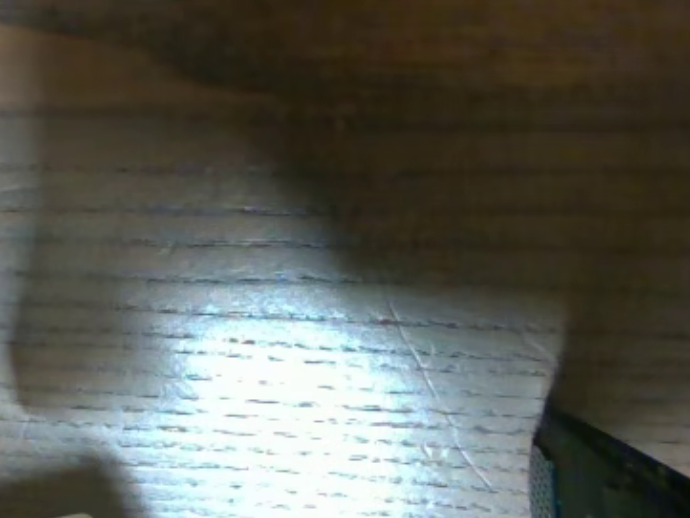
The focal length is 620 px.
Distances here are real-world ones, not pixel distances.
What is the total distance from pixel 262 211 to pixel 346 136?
0.016m

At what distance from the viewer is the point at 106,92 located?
81 millimetres

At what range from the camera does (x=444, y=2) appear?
0.256 ft

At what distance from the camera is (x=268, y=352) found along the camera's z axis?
0.317 ft

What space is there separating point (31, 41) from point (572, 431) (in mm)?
92

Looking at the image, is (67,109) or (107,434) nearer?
(67,109)

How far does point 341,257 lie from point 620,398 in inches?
1.84

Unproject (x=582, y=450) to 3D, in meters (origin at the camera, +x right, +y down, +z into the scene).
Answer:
(0.031, 0.026, 0.089)

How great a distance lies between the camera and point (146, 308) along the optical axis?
9.4cm

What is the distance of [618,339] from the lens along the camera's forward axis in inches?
3.77

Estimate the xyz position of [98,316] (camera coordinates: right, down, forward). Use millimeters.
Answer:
(-39, 9, 94)

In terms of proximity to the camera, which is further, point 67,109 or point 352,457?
point 352,457

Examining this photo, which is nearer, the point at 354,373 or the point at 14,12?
the point at 14,12

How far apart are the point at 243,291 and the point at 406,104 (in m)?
0.035

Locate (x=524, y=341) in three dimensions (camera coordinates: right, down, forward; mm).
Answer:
(25, 12, 96)

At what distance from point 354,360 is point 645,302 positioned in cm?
4.1

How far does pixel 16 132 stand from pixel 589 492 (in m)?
0.093

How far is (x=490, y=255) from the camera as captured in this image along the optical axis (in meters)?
0.091

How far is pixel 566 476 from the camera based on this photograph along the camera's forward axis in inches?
3.68

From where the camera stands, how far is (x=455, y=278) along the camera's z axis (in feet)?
0.301

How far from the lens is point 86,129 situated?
8.3 cm
